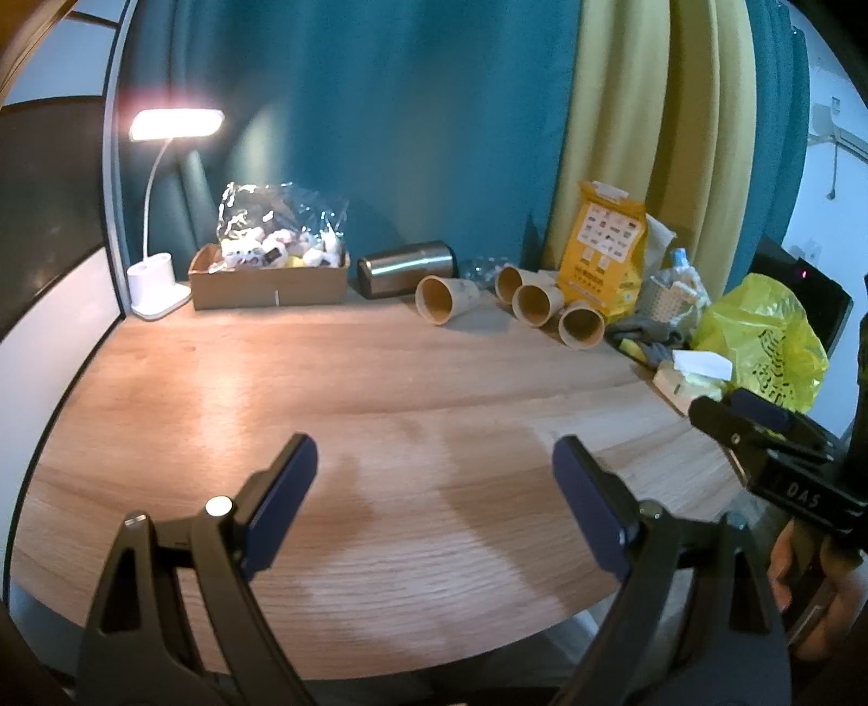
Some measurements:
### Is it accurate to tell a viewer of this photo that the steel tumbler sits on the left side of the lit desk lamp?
no

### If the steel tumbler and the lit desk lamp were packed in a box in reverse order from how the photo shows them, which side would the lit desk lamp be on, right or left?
right

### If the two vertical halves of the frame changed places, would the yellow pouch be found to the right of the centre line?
no

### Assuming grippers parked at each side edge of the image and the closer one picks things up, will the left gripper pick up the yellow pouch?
no

